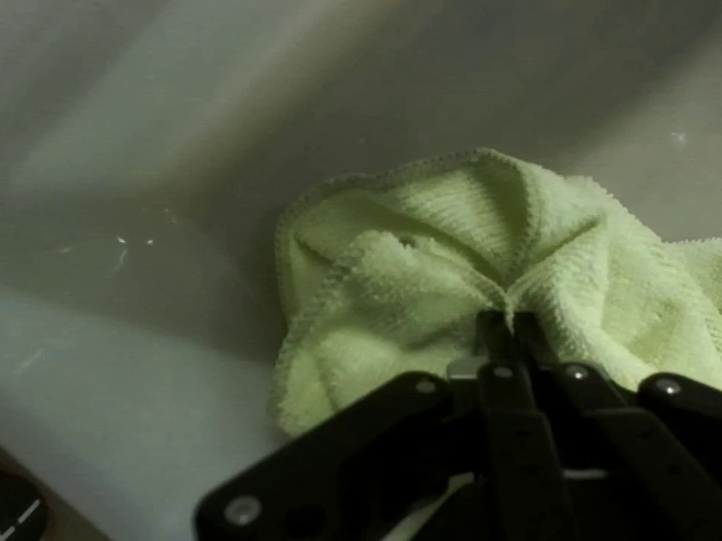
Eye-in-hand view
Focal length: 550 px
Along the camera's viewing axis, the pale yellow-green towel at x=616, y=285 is 16.0 cm out.
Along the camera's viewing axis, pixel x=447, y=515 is 8.6 cm out.
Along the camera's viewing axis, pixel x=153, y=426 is 15.0 cm out.
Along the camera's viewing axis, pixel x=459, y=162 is 16.9 cm out.
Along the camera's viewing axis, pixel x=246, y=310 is 20.7 cm out.
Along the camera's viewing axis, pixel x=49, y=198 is 15.1 cm out.
